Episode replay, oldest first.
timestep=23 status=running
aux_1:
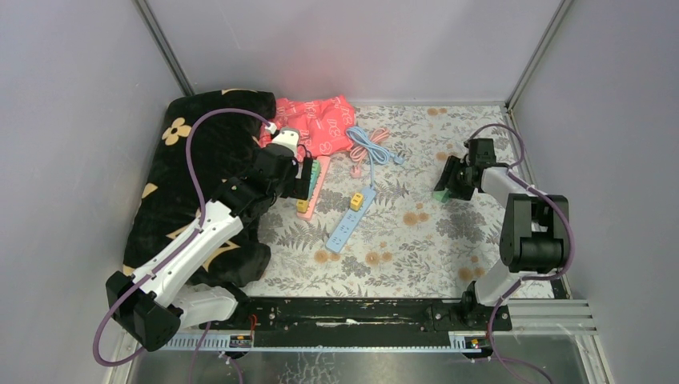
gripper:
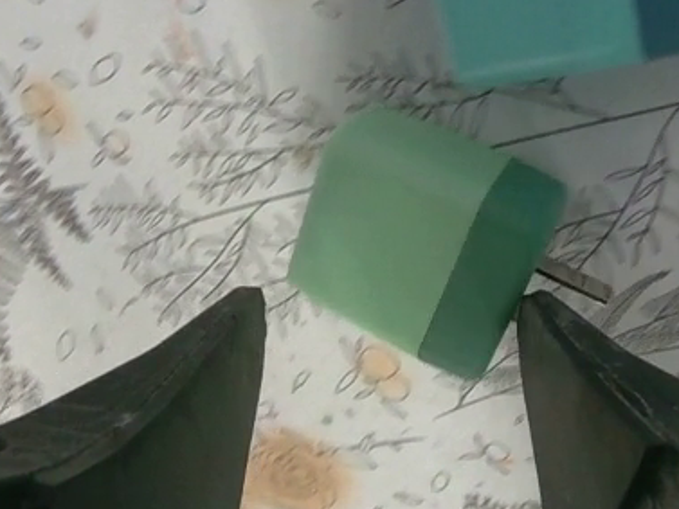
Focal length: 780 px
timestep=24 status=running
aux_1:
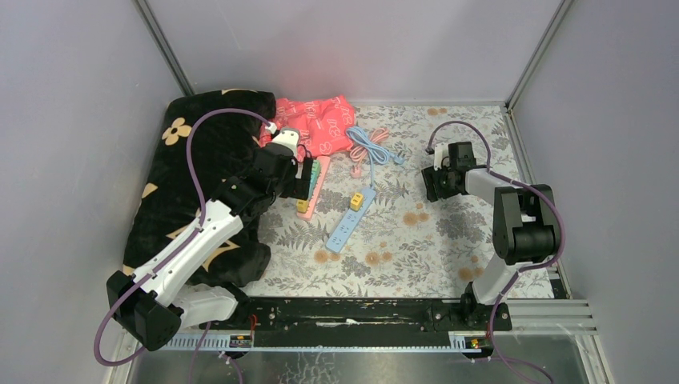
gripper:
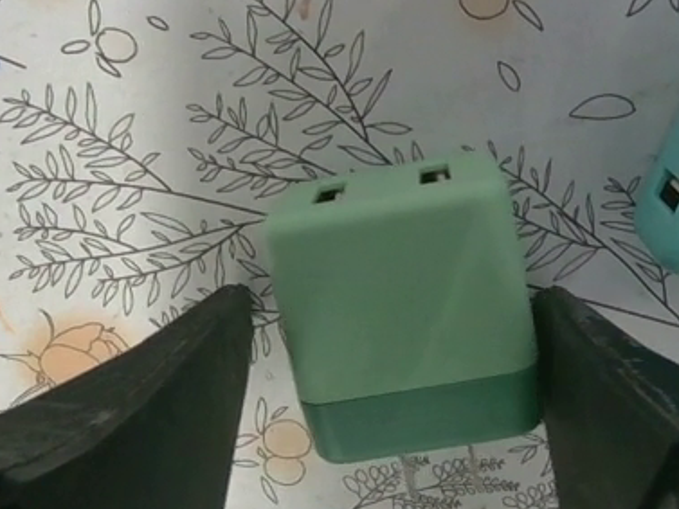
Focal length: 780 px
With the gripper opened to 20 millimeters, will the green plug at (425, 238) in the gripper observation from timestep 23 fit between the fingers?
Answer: nope
